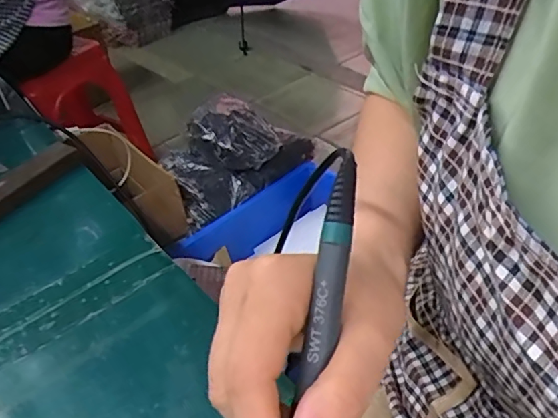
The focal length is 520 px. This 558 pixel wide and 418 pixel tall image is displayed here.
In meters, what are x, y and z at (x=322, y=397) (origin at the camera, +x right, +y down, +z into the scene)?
(0.015, 0.064, 0.176)

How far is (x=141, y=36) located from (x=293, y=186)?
181.8 cm

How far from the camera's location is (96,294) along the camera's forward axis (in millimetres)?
354

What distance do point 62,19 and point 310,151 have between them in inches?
26.98

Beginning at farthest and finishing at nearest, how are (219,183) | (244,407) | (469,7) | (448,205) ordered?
(219,183) → (448,205) → (469,7) → (244,407)

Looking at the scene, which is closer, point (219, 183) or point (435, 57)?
point (435, 57)

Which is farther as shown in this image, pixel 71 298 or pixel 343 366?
pixel 71 298

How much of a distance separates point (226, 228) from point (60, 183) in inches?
27.69

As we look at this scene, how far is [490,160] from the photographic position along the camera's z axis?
18.9cm

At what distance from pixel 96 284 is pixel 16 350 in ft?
0.211

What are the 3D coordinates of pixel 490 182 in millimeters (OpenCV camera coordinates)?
(77, -10, 189)

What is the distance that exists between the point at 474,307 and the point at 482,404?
0.124 metres

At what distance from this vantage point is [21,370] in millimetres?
311

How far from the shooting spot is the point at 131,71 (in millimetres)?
2270

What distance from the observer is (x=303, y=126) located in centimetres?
194.3

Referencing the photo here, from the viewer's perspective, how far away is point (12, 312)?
347mm

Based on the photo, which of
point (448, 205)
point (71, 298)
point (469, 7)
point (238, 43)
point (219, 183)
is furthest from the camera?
point (238, 43)

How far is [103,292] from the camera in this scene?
35.4 centimetres

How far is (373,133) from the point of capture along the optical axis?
14.17 inches

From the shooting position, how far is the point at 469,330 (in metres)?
0.226

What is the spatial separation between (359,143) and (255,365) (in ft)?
0.730

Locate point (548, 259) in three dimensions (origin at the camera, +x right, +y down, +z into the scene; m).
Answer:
(0.085, 0.016, 0.164)

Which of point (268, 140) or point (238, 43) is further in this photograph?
point (238, 43)
